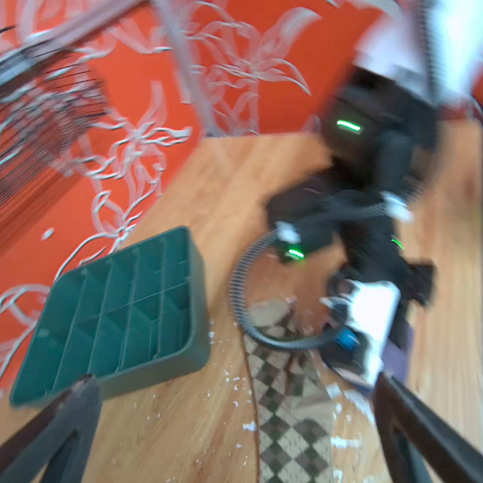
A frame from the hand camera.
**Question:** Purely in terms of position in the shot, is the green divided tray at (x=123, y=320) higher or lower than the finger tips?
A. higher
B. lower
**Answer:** A. higher

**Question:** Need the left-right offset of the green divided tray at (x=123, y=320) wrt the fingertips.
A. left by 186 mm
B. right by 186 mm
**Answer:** A. left by 186 mm

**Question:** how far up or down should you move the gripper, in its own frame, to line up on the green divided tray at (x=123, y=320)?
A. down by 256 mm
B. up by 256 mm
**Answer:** A. down by 256 mm

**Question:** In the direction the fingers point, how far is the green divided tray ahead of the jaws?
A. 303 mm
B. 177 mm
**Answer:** A. 303 mm

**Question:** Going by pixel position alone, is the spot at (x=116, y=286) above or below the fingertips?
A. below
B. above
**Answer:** B. above

